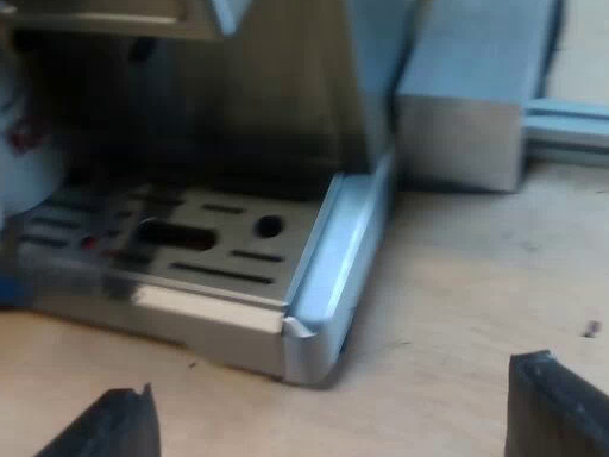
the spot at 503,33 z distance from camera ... 19.0 in
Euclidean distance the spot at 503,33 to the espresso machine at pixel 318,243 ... 7.5 in
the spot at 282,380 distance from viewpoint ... 17.0 in
